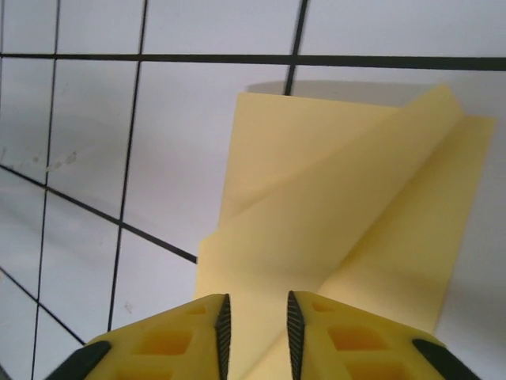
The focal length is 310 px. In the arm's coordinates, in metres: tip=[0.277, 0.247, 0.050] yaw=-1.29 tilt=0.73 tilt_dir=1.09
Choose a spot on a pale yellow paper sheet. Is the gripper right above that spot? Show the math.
Pale yellow paper sheet: pixel (294, 219)
Where the gripper would land: (308, 280)
Offset right in the picture ≈ -0.004 m
Offset up in the picture ≈ 0.024 m
Picture right, in the arm's axes = (cos(yaw), sin(yaw)) = (cos(-1.29), sin(-1.29)) = (0.277, -0.961)
Picture up, in the arm's axes = (-sin(yaw), cos(yaw)) = (0.961, 0.277)
Move = offset right · picture right + offset up · picture up = -0.004 · (0.277, -0.961) + 0.024 · (0.961, 0.277) = (0.022, 0.010) m
Target = tip + move = (0.277, 0.247) + (0.022, 0.010) = (0.299, 0.257) m
Distance to move = √(0.022² + 0.010²) = 0.024 m
Lined up (within 0.02 m)? 0.024 ≥ 0.02, so no
